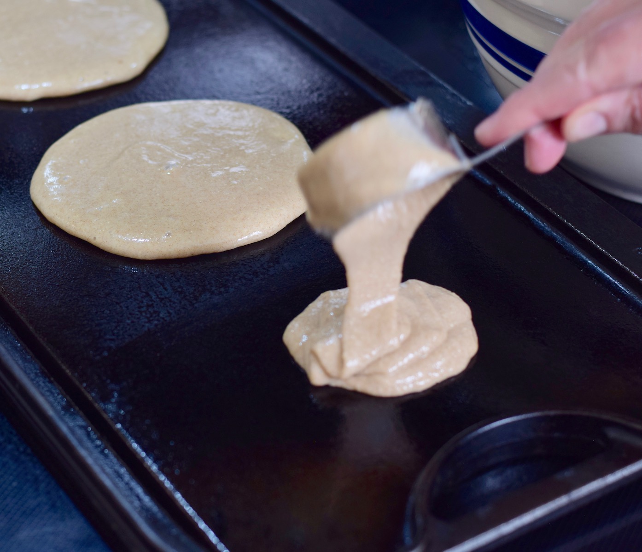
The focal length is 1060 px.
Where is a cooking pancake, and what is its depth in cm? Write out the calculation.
Position in the image: (173, 179)
Edges: (31, 188), (306, 159)
Size in the image = √((306 - 31)² + (188 - 159)²) = 277 px
Real size ≈ 12.0 cm
Distance from the camera = focal length × real size / size in the image = 1060 × 12.0 / 277 = 45.9 cm
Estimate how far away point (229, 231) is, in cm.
43.7
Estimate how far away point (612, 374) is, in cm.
40.2
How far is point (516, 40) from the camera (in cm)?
44.9
